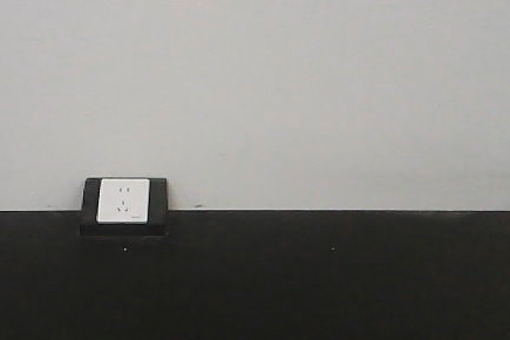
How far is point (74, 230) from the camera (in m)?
1.01
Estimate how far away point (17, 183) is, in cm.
104.9
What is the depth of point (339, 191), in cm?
105.9
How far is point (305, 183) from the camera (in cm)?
105.4
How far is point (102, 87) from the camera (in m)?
0.97
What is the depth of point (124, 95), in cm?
98.2
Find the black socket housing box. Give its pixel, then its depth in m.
(157, 225), 0.990 m
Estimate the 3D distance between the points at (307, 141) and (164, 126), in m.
0.25
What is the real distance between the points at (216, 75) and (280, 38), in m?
0.12
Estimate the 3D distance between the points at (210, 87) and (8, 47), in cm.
33.9
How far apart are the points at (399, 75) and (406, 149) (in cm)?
13.9
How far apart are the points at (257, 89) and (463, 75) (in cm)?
35.2
